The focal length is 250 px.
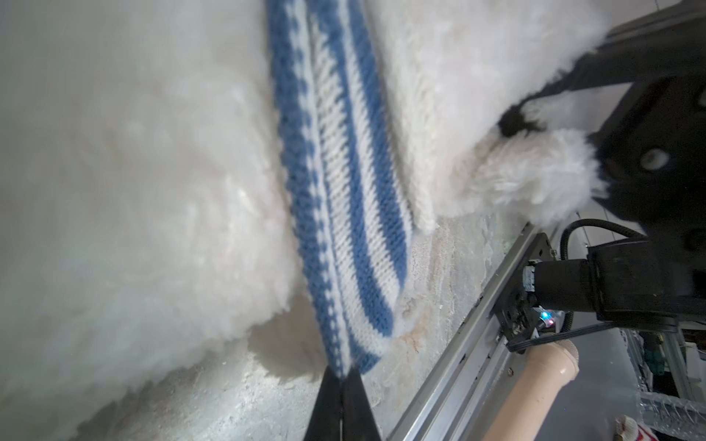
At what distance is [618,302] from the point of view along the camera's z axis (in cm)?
25.6

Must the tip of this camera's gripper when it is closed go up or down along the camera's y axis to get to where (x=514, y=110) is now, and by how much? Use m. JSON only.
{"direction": "up", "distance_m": 0.096}

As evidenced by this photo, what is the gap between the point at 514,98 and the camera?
89mm

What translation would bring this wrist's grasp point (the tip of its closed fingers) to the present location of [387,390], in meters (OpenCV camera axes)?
(0.040, 0.071, 0.114)

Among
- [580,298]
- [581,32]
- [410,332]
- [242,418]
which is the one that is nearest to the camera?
[581,32]

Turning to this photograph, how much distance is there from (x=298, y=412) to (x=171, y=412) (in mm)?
75

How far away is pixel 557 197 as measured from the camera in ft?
0.33

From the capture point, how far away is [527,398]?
10.28 inches

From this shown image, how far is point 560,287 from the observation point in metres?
0.31

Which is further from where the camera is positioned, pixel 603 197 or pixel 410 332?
pixel 410 332

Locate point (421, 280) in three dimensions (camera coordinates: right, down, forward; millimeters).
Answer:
(81, 43, 250)

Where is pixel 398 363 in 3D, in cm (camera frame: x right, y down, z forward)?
(5.1, 10.7, 21.9)

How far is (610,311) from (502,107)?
0.31m

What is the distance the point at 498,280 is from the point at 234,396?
326mm

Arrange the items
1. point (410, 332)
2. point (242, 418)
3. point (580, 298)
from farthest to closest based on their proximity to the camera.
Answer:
point (580, 298), point (410, 332), point (242, 418)

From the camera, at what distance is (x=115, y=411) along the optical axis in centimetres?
11.9

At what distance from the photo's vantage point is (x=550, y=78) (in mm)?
87

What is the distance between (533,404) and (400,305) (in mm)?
181

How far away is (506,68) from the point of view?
0.08 metres

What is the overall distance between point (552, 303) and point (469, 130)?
349 millimetres

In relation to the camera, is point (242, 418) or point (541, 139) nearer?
point (541, 139)

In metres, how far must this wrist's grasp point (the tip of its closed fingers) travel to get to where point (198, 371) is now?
0.10

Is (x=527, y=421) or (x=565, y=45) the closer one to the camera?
(x=565, y=45)

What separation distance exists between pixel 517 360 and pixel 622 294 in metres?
0.12

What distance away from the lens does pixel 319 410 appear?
68 millimetres

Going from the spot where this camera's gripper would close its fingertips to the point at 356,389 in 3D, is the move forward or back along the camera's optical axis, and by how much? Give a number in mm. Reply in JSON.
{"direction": "back", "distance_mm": 18}

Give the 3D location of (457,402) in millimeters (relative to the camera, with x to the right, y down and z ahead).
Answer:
(119, 160, 251)
